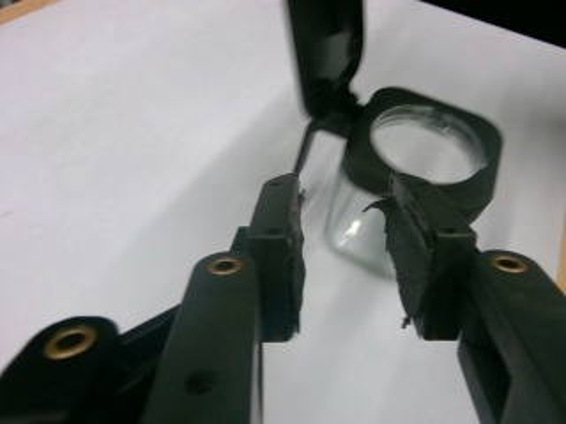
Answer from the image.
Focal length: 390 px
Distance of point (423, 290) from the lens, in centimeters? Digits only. 8.0
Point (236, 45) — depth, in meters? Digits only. 0.378
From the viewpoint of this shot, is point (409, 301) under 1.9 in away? No
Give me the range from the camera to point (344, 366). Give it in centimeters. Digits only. 19.8
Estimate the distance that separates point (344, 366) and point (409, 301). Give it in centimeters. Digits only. 12.5
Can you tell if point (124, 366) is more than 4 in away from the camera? No
